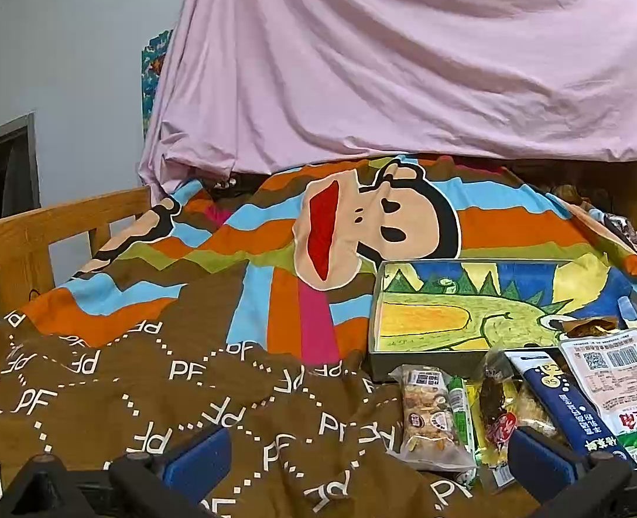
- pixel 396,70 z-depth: 91.6 centimeters
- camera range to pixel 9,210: 134.7 centimeters
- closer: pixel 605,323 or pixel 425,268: pixel 605,323
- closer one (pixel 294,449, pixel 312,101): pixel 294,449
